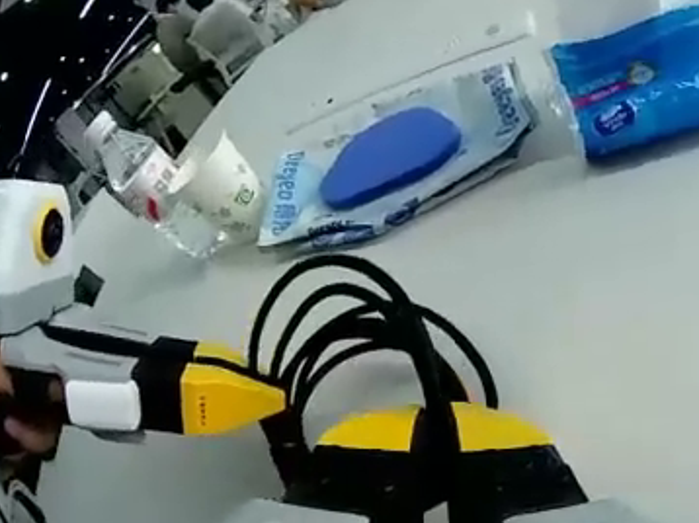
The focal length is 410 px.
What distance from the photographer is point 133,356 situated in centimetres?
16.9

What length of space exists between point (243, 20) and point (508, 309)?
3.074 metres

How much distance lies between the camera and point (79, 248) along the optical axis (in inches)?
70.61

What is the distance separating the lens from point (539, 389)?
0.486ft

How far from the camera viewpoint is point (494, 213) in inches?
8.48

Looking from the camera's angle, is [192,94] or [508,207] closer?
[508,207]

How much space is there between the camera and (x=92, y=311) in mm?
634

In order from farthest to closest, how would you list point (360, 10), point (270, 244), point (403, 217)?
point (360, 10) > point (270, 244) > point (403, 217)

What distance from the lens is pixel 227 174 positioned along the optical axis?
0.328m

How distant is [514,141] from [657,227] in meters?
0.098

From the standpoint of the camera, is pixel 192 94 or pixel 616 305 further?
pixel 192 94

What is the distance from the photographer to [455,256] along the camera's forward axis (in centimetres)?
21.6

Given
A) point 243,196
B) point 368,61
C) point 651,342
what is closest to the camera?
point 651,342

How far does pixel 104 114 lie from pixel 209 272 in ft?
0.608

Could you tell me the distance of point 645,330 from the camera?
0.430 feet

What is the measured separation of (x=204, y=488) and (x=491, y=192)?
0.867 ft

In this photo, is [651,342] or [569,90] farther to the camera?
[569,90]

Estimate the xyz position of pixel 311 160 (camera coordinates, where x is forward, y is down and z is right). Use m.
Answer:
(0.364, -0.089, -0.035)

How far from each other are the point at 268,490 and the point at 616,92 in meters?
0.286

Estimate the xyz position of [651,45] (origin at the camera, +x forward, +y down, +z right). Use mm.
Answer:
(153, -113, 155)

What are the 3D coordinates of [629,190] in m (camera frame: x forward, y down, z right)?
(0.167, -0.033, 0.136)

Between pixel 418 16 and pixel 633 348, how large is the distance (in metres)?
0.524

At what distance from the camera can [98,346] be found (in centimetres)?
16.7
